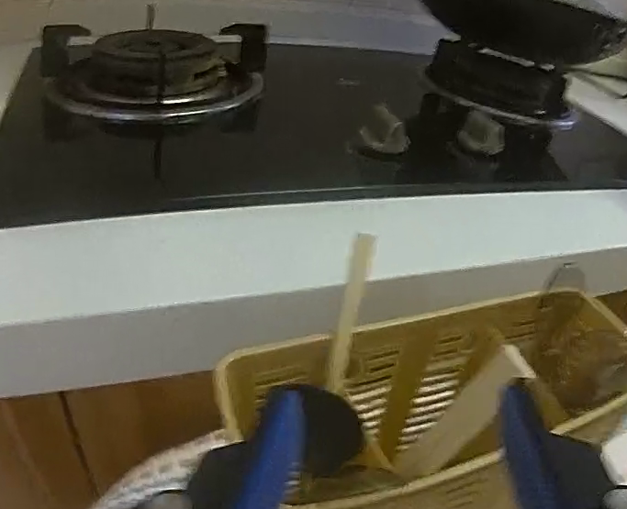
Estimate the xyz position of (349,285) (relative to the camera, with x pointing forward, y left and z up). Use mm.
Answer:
(220, -14, -12)

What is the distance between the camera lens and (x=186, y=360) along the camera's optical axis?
29.6 cm

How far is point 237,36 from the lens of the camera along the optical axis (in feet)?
1.769

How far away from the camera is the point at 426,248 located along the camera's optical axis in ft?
1.152

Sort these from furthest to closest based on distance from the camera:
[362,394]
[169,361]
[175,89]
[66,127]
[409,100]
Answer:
[409,100] > [175,89] > [66,127] > [169,361] > [362,394]

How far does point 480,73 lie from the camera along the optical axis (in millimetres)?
631

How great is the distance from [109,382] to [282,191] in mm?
167

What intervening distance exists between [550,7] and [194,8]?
0.492 meters

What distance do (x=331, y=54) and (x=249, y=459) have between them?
687 millimetres

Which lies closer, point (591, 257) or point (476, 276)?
point (476, 276)

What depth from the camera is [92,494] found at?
36.4 cm

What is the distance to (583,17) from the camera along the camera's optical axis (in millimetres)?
497

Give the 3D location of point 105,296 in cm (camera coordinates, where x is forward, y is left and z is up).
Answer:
(27.3, 10.6, -2.1)

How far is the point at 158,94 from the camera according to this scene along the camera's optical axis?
0.469 m

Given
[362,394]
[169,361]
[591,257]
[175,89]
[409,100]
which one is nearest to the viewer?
[362,394]

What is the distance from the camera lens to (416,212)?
390 millimetres

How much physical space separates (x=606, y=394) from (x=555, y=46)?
1.465 ft

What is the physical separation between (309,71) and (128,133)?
275mm

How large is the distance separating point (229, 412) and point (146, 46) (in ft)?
1.424

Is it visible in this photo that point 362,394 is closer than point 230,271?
Yes

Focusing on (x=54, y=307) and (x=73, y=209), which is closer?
(x=54, y=307)

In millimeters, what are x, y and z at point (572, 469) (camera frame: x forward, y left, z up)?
(80, -41, -35)

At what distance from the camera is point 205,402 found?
13.81 inches
